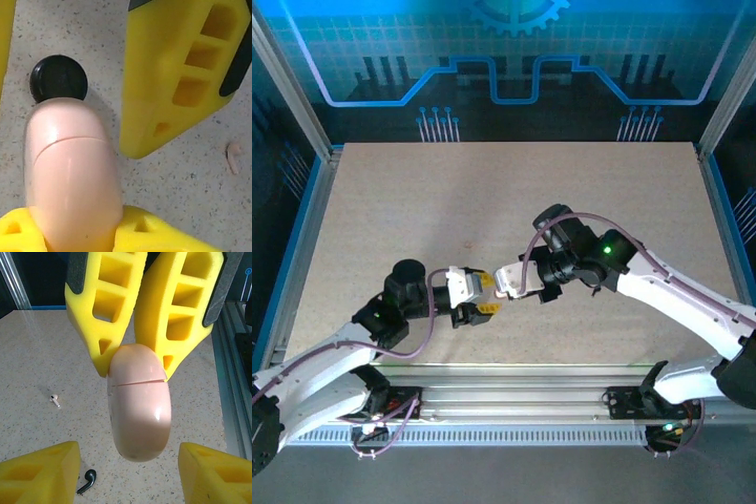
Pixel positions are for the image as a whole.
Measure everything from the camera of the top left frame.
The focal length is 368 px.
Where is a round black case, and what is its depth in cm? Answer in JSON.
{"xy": [58, 78], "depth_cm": 30.1}
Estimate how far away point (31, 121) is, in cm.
9.4
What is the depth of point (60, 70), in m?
0.30
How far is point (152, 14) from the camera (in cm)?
12.8
